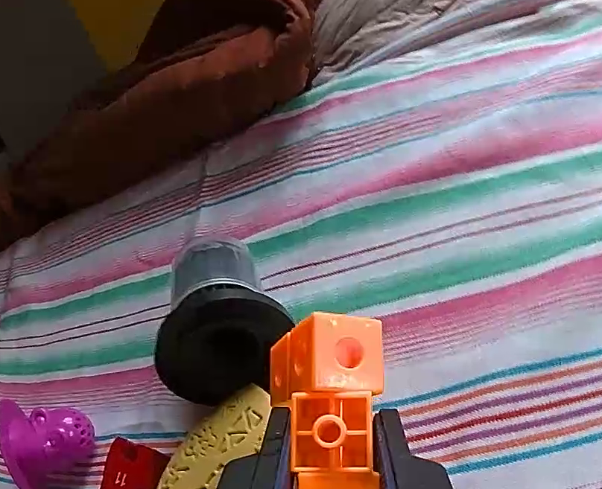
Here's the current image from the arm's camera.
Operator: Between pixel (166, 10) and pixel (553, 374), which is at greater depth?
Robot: pixel (166, 10)
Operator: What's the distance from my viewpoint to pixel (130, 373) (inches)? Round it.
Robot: 9
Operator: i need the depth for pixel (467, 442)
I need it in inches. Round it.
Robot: 5
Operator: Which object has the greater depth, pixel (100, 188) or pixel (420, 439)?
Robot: pixel (100, 188)
